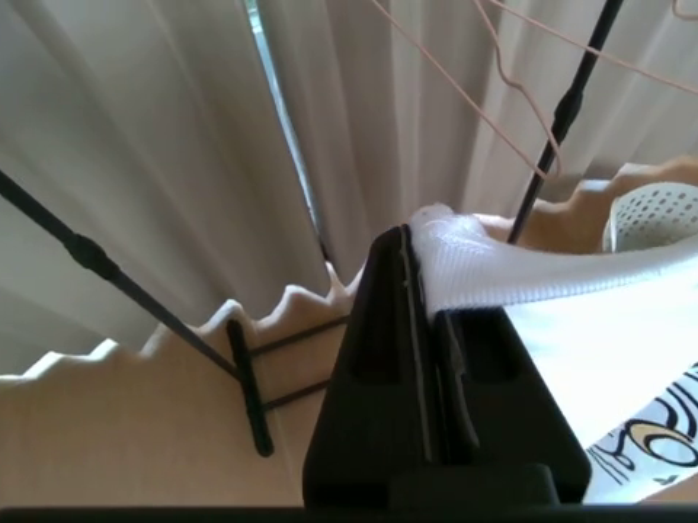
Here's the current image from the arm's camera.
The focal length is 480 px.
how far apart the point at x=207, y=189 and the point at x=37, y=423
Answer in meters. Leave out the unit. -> 0.99
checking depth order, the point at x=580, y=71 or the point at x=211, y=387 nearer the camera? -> point at x=580, y=71
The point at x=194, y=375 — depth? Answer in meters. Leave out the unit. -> 1.43
